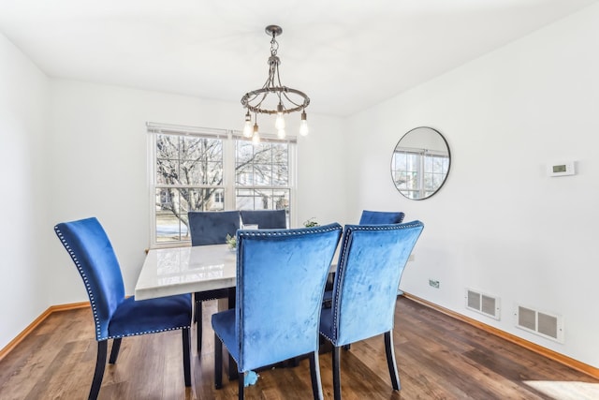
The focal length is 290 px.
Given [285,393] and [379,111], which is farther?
[379,111]

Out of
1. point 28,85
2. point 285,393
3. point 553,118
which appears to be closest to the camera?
point 285,393

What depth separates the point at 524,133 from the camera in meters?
2.31

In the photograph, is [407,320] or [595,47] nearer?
[595,47]

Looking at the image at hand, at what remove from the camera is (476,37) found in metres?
2.28

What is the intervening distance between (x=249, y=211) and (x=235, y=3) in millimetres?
1823

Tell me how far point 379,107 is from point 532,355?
296 centimetres

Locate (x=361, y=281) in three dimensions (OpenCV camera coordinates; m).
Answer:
(0.34, 0.44, 1.58)

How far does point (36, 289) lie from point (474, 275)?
4066mm

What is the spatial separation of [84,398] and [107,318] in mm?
540

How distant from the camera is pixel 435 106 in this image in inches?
120

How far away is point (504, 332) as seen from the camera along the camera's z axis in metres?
2.43

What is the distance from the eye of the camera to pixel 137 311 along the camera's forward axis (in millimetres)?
1731

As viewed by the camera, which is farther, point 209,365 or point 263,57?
point 263,57

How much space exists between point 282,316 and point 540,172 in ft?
7.28

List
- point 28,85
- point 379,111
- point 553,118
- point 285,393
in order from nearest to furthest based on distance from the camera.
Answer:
point 285,393
point 553,118
point 28,85
point 379,111

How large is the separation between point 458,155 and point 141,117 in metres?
3.40

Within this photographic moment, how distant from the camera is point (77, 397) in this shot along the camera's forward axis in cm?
168

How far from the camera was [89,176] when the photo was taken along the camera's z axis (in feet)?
10.2

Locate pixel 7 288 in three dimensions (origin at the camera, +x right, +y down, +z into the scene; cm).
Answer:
(-226, 69, 226)

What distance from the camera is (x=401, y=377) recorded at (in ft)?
6.19

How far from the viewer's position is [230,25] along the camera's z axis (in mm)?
2088

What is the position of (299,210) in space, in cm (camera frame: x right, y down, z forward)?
(1, 15, 414)
